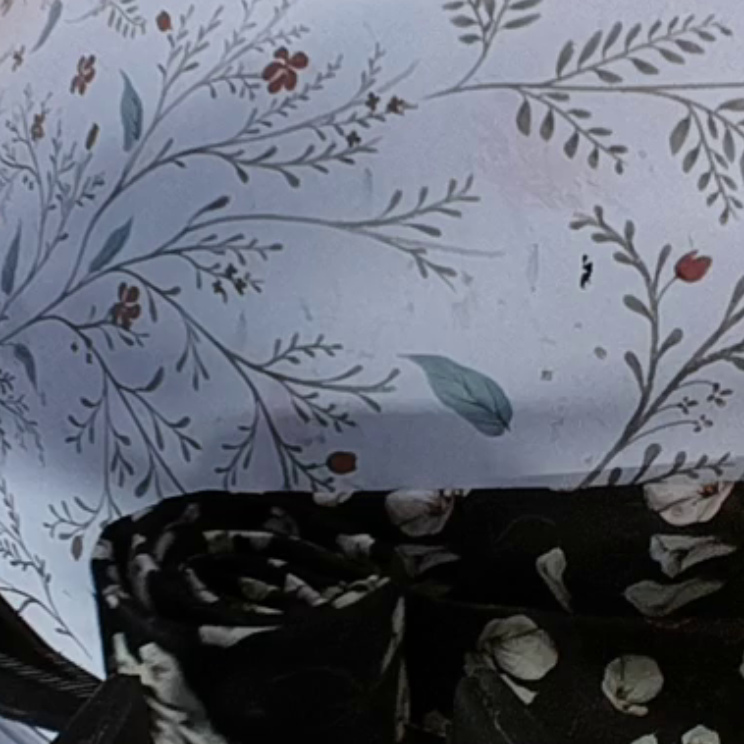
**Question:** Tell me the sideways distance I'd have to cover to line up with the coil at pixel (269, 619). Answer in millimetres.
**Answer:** left 5 millimeters

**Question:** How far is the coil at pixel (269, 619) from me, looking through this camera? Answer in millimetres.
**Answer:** 99 millimeters

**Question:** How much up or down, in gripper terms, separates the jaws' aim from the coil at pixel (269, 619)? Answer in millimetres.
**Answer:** up 9 millimeters

